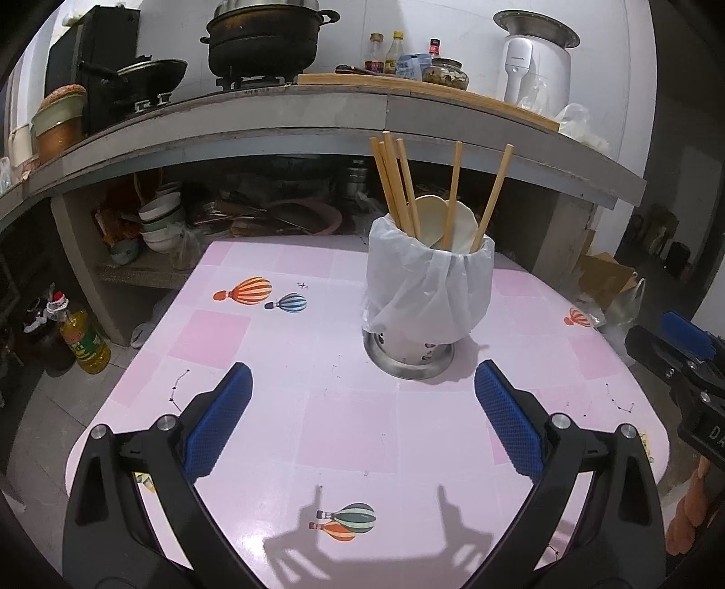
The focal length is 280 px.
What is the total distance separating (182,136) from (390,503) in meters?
0.58

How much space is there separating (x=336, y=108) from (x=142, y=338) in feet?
3.49

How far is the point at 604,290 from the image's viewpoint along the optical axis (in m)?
0.81

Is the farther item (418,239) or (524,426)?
(418,239)

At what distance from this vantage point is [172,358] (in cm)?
29.6

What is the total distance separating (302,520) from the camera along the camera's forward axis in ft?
0.57

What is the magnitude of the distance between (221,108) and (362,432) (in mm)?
490

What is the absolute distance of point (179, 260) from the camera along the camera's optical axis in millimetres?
631

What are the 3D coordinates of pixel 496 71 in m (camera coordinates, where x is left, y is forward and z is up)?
(-0.468, 0.675, 0.767)

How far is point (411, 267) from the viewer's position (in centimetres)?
23.2

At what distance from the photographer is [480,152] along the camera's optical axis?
374 millimetres

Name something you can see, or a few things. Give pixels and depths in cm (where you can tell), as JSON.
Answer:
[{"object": "metal utensil holder", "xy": [410, 354], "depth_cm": 30.7}, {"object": "black pot", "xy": [263, 41]}, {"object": "concrete counter", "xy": [316, 127], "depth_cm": 35.7}, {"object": "white appliance", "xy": [535, 59]}, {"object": "cream spoon", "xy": [431, 217], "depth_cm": 28.2}, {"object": "pink table", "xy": [316, 407], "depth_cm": 27.6}]

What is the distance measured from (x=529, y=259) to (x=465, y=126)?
1.227 ft

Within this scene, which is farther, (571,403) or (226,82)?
(226,82)

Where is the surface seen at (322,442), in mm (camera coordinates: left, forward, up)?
(42, 244, -153)

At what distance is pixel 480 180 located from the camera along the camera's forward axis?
0.79m

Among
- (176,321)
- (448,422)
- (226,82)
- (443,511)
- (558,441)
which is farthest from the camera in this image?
(226,82)

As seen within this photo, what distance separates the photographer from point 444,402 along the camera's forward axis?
0.29 m
